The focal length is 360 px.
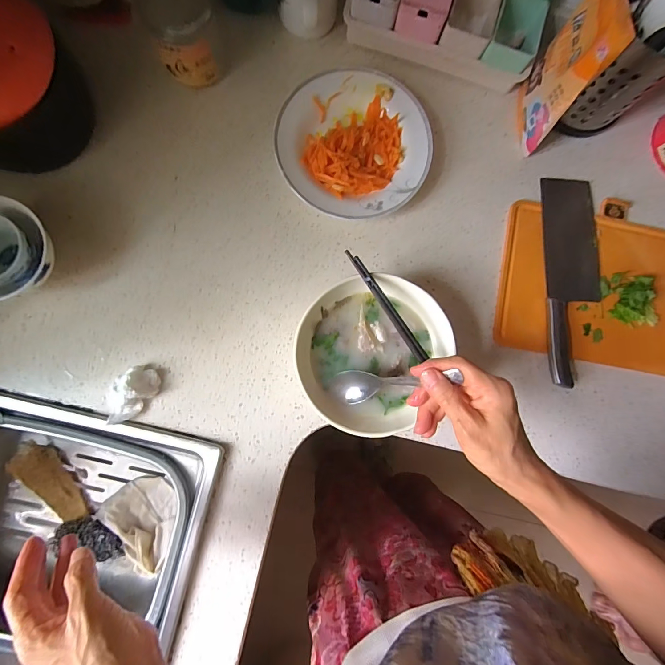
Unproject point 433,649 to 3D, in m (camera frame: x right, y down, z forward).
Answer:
(0.078, 0.246, 0.277)

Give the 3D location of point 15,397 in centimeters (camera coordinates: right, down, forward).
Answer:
(-37.0, 7.6, 41.7)

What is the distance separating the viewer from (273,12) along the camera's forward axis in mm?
479

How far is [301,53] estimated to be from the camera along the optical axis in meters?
0.486

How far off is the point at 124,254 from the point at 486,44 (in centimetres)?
52.8

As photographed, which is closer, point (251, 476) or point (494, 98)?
point (251, 476)

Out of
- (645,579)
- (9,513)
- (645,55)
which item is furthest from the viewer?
(9,513)

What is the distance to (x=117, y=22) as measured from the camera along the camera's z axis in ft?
1.506

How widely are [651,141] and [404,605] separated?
70.0cm

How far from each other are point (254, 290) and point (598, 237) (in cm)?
47.5

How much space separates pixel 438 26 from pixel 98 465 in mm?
749

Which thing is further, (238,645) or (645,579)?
(238,645)

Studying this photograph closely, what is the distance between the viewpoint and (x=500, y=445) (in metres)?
0.282

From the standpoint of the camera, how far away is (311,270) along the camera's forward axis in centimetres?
46.7

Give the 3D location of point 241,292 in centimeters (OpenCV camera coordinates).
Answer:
(-11.7, -5.2, 45.8)

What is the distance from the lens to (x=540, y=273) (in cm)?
47.6

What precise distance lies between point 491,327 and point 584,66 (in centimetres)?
29.6

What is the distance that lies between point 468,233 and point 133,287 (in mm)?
444

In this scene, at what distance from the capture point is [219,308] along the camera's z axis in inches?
17.85

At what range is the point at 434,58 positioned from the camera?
0.481 metres

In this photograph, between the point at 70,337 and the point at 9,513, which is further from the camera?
the point at 9,513

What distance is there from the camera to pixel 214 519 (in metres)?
0.431

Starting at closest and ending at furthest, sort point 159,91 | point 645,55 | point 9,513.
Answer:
point 645,55 → point 159,91 → point 9,513
